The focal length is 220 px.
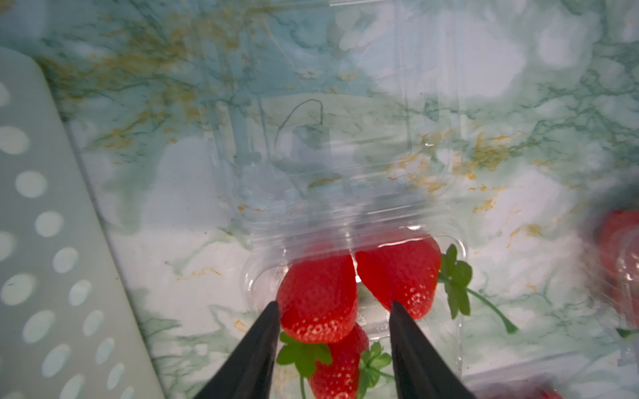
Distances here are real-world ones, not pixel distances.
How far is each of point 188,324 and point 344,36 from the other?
17.1cm

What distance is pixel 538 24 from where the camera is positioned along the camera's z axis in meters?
0.11

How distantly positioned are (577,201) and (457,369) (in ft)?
0.45

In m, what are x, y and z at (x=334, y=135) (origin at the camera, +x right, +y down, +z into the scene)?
(0.002, -0.025, 0.113)

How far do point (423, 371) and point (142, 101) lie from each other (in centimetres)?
14.5

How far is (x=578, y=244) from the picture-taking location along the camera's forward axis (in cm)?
14.7

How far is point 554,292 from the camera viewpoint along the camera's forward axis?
157 millimetres

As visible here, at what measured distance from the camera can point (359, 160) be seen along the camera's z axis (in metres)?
0.12

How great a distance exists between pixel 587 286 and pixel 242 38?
0.859 ft

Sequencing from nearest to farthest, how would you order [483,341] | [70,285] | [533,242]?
[70,285] < [533,242] < [483,341]

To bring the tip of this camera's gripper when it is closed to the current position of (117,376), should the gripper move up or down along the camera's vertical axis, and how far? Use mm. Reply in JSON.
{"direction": "down", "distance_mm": 36}

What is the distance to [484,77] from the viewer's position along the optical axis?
0.11 meters

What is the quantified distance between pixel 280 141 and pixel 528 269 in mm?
176

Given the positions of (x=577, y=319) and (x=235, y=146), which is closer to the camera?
(x=235, y=146)

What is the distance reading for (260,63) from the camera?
10.2 cm

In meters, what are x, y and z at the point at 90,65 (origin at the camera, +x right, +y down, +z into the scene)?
(-0.103, -0.049, 0.095)

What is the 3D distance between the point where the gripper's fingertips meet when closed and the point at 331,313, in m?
0.005

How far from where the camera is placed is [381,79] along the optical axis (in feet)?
0.35

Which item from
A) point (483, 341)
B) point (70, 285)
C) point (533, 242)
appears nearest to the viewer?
point (70, 285)

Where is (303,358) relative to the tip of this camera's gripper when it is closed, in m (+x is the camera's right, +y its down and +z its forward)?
(-0.012, 0.024, 0.008)

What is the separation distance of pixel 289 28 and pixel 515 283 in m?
0.20

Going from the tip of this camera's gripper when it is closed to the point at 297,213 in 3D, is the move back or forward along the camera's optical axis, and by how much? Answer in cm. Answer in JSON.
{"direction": "forward", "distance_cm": 2.8}

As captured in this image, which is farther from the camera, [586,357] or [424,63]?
[586,357]

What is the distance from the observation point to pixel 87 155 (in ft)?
0.34

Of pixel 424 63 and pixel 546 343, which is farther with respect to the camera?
pixel 546 343

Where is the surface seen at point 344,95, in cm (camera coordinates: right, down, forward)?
(0.7, -4.2, 10.8)

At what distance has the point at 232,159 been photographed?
112 millimetres
